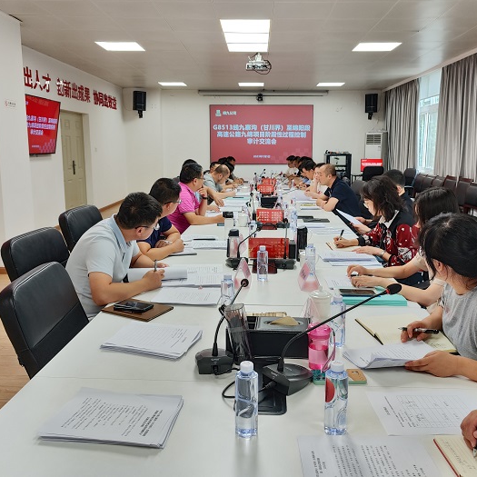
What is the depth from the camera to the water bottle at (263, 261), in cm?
249.8
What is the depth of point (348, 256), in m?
2.865
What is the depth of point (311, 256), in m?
2.488
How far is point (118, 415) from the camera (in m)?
1.196
